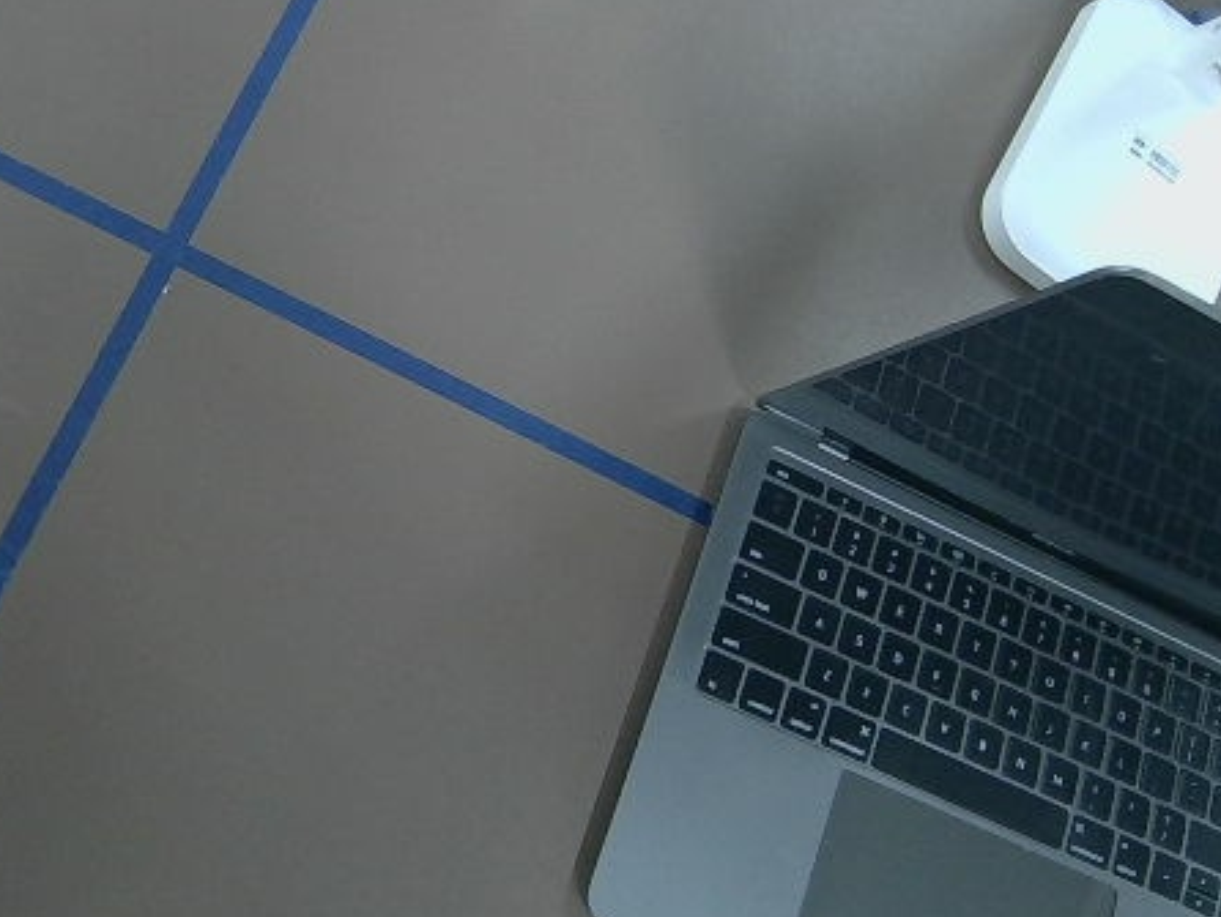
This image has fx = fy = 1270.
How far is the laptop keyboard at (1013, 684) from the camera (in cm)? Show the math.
True size ≈ 10.2 cm
Edges: (961, 805), (1055, 592)
Apparent size = sqrt((1055 - 961)^2 + (805 - 592)^2) = 233 px
Depth = focal length * true size / apparent size = 1270 * 10.2 / 233 = 55.6 cm
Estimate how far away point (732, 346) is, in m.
0.55
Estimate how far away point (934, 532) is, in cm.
54.9
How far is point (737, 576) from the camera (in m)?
0.52
